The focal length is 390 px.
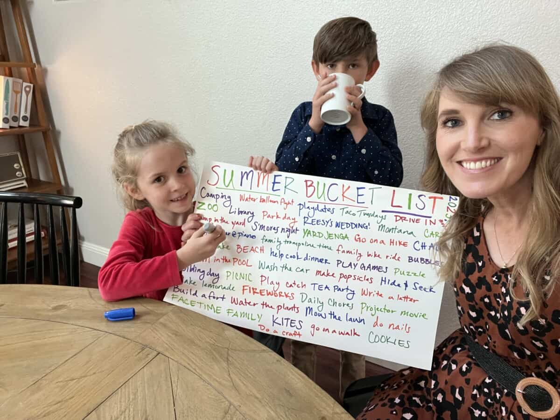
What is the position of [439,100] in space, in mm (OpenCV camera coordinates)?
(326, -224, 805)

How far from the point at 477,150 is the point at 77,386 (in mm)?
844

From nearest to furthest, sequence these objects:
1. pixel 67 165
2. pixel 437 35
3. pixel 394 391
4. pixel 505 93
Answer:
1. pixel 505 93
2. pixel 394 391
3. pixel 437 35
4. pixel 67 165

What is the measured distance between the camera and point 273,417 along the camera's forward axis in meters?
0.64

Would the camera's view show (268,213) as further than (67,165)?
No

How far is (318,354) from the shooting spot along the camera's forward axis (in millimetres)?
1860

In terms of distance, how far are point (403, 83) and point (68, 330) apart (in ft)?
4.00

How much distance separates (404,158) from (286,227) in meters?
0.65

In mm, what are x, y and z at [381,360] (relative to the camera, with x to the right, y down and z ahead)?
(459, 683, 1786)

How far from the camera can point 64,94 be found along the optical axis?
234 cm

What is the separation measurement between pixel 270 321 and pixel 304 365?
53 cm

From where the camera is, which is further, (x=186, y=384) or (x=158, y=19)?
(x=158, y=19)

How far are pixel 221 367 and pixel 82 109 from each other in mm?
2048

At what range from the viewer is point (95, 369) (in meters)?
0.74

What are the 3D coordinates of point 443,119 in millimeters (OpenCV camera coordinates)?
(328, -183, 795)

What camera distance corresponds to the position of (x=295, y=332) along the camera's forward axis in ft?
3.29

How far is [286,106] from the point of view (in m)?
1.60

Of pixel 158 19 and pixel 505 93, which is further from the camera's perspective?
pixel 158 19

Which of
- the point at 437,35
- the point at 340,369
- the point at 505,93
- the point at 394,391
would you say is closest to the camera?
the point at 505,93

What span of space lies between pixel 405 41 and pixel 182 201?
89 centimetres

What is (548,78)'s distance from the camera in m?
0.73

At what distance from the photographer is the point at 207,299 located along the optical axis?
1027 mm

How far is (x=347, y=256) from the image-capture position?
99cm
